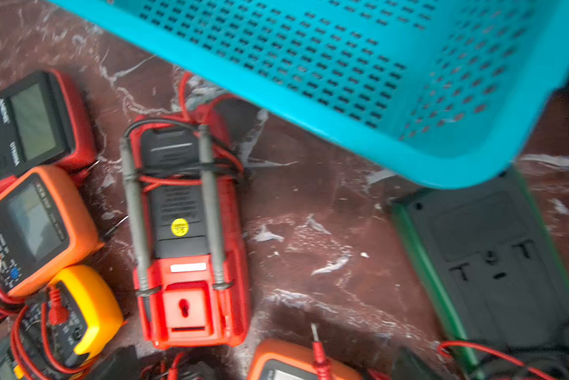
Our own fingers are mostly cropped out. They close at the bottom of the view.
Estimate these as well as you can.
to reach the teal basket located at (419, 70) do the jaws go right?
Yes
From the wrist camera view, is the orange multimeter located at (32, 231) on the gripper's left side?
Yes
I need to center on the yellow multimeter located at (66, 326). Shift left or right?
Left
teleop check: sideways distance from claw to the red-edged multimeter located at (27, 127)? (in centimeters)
21.3 centimeters to the left
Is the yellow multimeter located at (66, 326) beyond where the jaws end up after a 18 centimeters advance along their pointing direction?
No
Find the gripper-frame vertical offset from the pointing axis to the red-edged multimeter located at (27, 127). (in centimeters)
4.3 centimeters up
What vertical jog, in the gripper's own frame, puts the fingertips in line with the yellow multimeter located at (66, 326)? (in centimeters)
8.3 centimeters down
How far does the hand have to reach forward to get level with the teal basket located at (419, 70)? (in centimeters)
About 18.8 centimeters
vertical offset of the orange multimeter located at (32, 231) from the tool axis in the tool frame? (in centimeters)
2.6 centimeters down
